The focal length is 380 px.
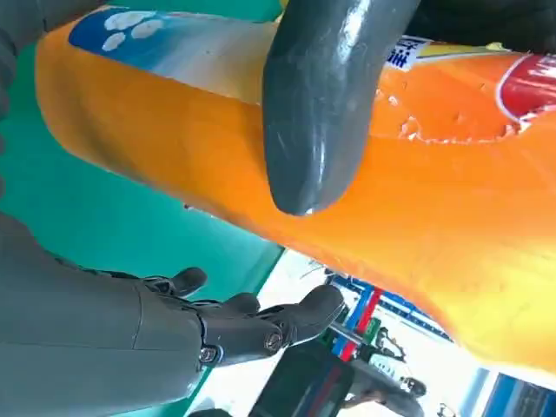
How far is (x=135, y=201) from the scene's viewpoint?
1.197 feet

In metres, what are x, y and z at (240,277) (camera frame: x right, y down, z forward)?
(-0.070, 0.125, 0.679)

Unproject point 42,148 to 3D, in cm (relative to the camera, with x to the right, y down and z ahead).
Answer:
(-16.9, -4.3, 25.8)

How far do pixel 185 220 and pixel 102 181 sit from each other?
0.480ft

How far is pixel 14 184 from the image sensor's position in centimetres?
25.1

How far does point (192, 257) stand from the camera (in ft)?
1.653

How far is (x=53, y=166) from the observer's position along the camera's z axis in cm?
27.2

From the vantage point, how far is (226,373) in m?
0.859

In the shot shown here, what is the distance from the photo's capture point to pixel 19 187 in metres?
0.255

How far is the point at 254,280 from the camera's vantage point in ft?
2.438

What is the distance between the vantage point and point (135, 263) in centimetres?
40.3
